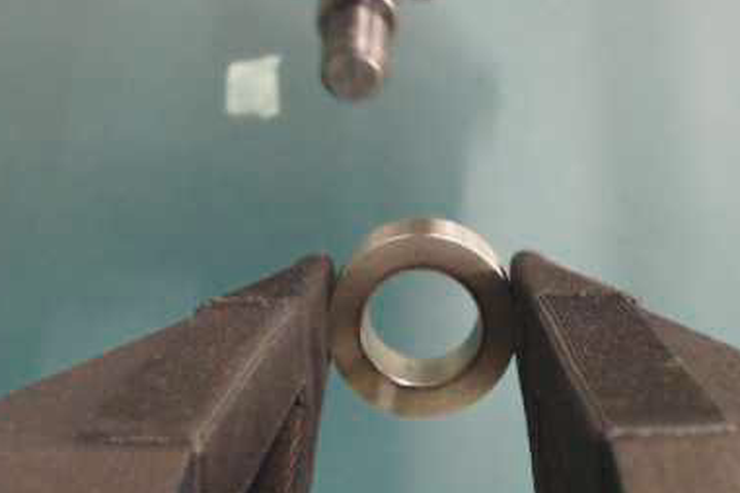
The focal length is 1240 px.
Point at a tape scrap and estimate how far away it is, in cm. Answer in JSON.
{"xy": [254, 88], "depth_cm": 28.4}
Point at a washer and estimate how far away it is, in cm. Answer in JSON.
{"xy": [423, 318], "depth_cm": 26.2}
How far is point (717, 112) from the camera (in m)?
0.299
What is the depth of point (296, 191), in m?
0.274
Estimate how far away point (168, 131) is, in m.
0.276
